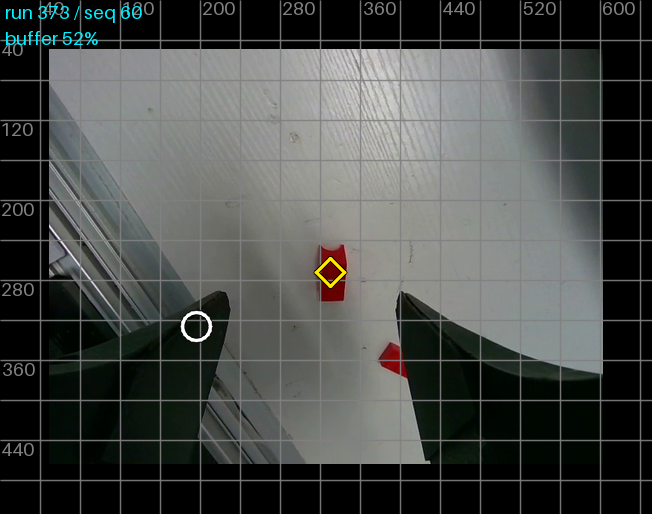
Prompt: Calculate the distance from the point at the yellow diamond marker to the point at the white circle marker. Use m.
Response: 0.107

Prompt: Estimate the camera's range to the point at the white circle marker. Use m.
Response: 0.112

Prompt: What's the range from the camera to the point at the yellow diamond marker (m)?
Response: 0.207

